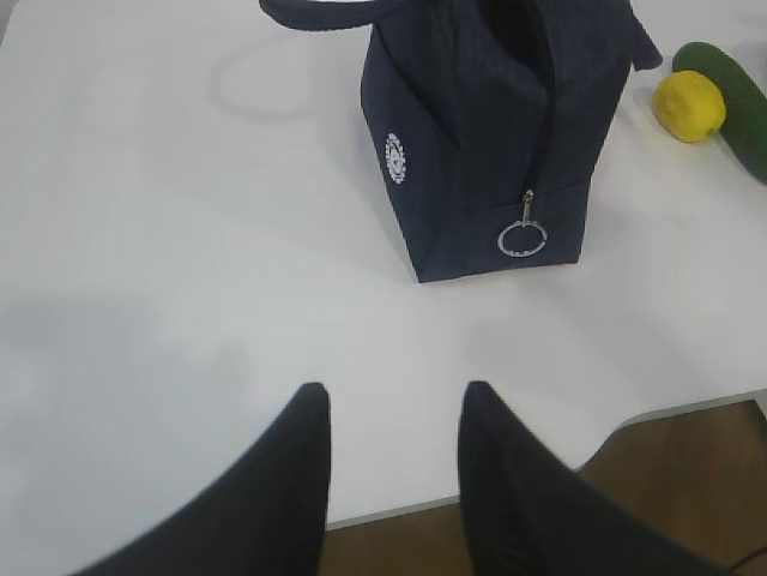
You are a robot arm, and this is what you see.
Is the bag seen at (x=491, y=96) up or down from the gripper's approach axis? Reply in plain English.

To aim directly at the bag seen at (x=491, y=96), the end effector must shift, in its own frame, up.

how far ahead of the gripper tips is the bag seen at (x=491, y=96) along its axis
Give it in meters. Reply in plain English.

To be level with the bag seen at (x=491, y=96), the gripper must still advance 0.216 meters.

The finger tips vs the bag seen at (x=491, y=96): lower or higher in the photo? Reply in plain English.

In the photo, the finger tips appear lower than the bag seen at (x=491, y=96).

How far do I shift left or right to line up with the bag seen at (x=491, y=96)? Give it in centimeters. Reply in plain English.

The TCP must translate sideways to align with the bag seen at (x=491, y=96), by 5.2 centimeters right.

